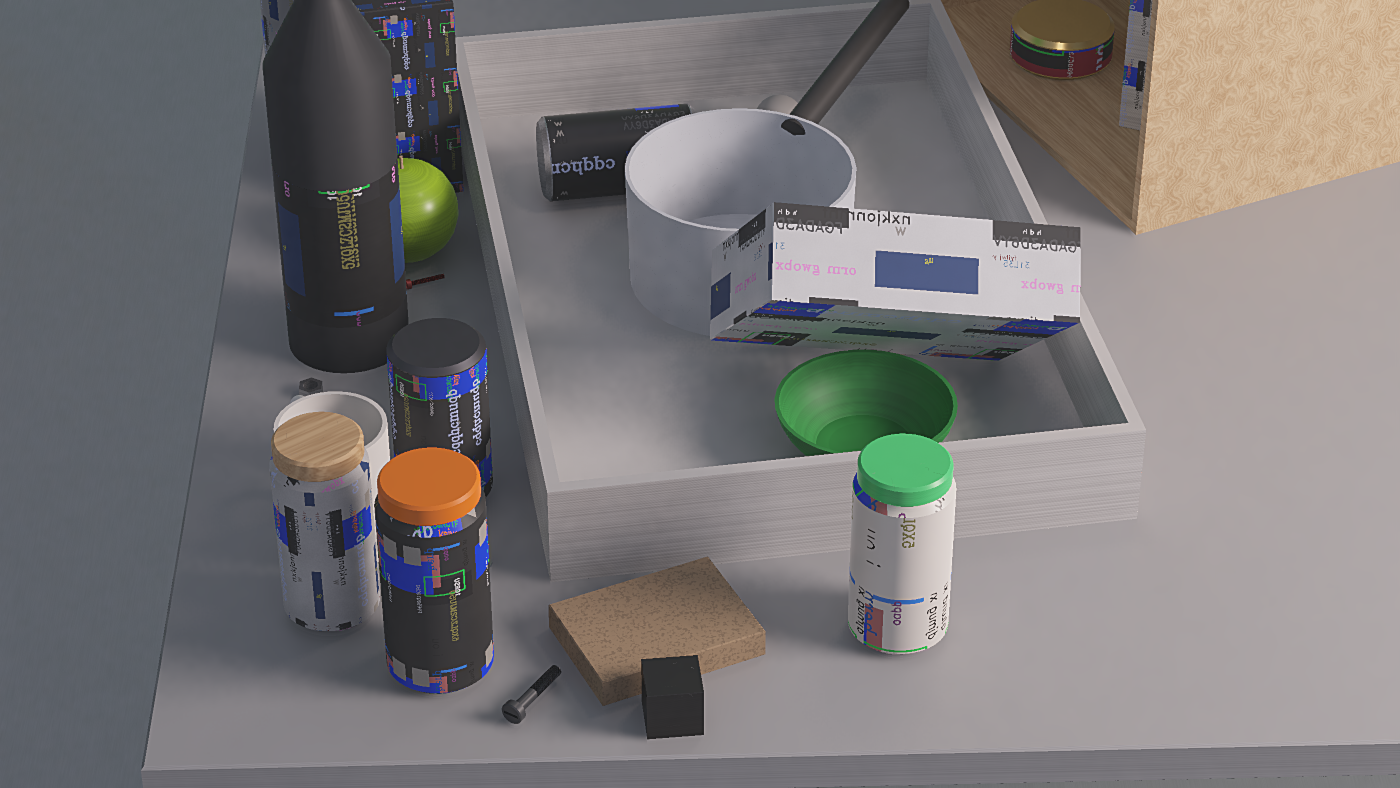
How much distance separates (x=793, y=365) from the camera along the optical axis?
88.63 inches

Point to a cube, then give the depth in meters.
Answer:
[672, 697], 1.916 meters

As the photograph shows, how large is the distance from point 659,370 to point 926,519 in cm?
37.2

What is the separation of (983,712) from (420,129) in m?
0.721

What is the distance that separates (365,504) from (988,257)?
452mm

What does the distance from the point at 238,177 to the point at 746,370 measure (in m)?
1.855

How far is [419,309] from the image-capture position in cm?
231.5

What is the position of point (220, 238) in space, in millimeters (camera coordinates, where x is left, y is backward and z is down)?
(593, -3860, -192)

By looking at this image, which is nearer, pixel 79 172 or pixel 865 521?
pixel 865 521

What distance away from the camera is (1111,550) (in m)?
2.084

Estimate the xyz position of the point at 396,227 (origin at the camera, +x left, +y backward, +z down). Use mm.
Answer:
(215, -2211, -118)

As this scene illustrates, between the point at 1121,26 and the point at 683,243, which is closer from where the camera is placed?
the point at 683,243

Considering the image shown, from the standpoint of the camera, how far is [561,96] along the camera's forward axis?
2530 millimetres

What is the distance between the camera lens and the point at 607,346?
7.450 ft

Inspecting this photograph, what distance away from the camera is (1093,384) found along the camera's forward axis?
2153mm

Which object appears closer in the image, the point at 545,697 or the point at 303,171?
the point at 545,697

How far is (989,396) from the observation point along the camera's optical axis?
2.220m

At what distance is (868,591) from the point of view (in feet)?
6.464

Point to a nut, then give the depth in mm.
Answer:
(310,386), 2230 mm
